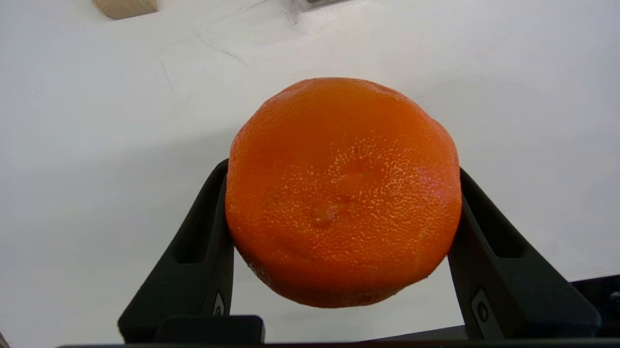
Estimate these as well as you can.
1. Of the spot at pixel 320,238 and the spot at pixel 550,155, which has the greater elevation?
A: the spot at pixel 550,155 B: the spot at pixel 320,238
B: the spot at pixel 320,238
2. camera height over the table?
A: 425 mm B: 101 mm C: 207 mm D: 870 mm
C: 207 mm
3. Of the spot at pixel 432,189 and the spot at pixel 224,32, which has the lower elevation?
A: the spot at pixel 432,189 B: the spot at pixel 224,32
B: the spot at pixel 224,32
